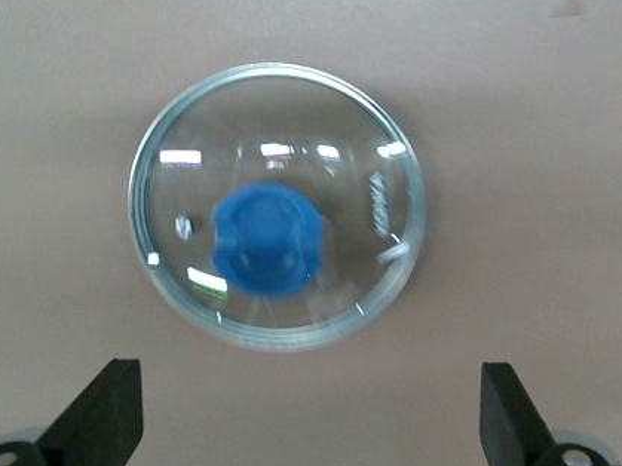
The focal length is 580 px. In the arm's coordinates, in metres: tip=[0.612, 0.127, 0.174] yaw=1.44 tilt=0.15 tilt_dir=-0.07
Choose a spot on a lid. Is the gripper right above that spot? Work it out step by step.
Lid: at (278, 193)
Where the gripper would land: (330, 190)
Offset right in the image ~ -0.027 m
Offset up in the image ~ 0.011 m
Image right, in the arm's axes = (cos(yaw), sin(yaw)) = (cos(1.44), sin(1.44)) = (0.130, 0.991)
Image up, in the arm's axes = (-sin(yaw), cos(yaw)) = (-0.991, 0.130)
Move = offset right * image right + offset up * image up = -0.027 * (0.130, 0.991) + 0.011 * (-0.991, 0.130) = (-0.014, -0.025) m
Goal = tip + move = (0.612, 0.127) + (-0.014, -0.025) = (0.598, 0.102) m
Distance to move = sqrt((-0.014)**2 + (-0.025)**2) = 0.029 m
Lined up (within 0.02 m)? 0.029 >= 0.02, so no
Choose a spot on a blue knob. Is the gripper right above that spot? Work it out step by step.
Blue knob: at (267, 227)
Where the gripper would land: (330, 190)
Offset right in the image ~ -0.031 m
Offset up in the image ~ -0.006 m
Image right, in the arm's axes = (cos(yaw), sin(yaw)) = (cos(1.44), sin(1.44)) = (0.130, 0.991)
Image up, in the arm's axes = (-sin(yaw), cos(yaw)) = (-0.991, 0.130)
Move = offset right * image right + offset up * image up = -0.031 * (0.130, 0.991) + (-0.006) * (-0.991, 0.130) = (0.002, -0.032) m
Goal = tip + move = (0.612, 0.127) + (0.002, -0.032) = (0.614, 0.095) m
Distance to move = sqrt(0.002**2 + (-0.032)**2) = 0.032 m
Lined up (within 0.02 m)? 0.032 >= 0.02, so no
